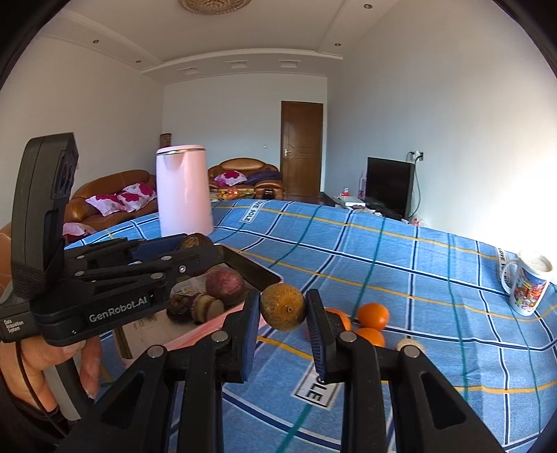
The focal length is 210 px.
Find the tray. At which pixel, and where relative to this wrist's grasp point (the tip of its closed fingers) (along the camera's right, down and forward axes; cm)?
[258, 275], offset (-3.2, 1.2, 15.7)

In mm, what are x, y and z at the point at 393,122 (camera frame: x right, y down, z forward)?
(1104, -1157, 1663)

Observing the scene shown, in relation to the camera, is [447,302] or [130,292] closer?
[130,292]

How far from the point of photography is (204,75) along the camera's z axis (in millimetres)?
3208

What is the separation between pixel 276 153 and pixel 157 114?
8.940 ft

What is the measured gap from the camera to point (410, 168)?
50.83 inches

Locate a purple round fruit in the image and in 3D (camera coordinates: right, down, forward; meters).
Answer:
[225,284], at (-0.066, 0.052, 0.243)

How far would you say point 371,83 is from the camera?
73.72 inches

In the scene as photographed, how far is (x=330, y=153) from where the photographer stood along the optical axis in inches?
150.93

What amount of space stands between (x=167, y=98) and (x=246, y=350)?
5.131 m

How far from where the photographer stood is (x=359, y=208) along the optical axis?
197.5 cm

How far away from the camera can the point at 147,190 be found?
2.530 m

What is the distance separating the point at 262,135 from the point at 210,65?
185.0cm

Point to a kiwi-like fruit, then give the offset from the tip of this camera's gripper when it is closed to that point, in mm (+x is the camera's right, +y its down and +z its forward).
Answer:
(283, 307), offset (0, -3, -24)

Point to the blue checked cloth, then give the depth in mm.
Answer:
(400, 279), 319 mm

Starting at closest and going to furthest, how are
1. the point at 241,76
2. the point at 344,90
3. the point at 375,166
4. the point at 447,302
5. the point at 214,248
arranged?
the point at 214,248
the point at 447,302
the point at 375,166
the point at 344,90
the point at 241,76

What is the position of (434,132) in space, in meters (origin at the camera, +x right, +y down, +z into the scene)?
(1.132, -0.793, 1.119)

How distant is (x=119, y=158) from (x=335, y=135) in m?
3.791

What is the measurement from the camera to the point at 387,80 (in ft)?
5.088

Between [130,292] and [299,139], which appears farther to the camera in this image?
[299,139]

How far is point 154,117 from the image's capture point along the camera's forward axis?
10.683 feet
